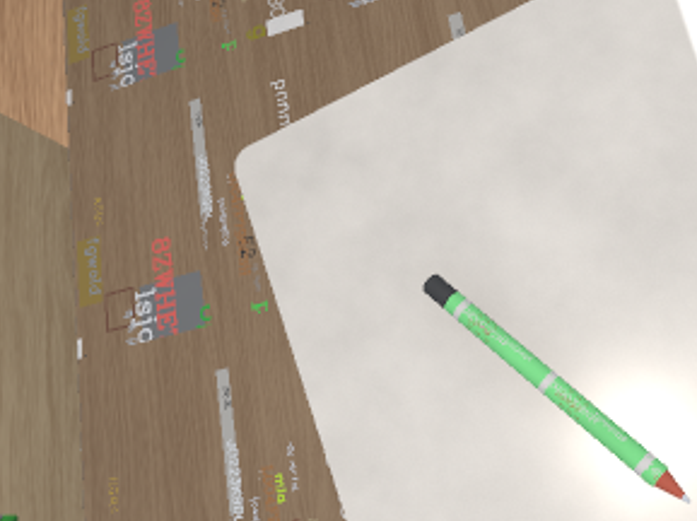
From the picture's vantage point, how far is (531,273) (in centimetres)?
41.4

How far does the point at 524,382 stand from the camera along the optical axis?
1.327 feet

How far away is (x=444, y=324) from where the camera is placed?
424mm

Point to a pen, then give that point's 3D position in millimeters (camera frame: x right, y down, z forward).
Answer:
(555, 387), at (92, 56, 388)

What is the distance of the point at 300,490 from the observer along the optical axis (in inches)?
17.02

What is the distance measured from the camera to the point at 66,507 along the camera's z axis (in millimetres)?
850

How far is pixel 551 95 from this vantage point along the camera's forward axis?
43.0 cm
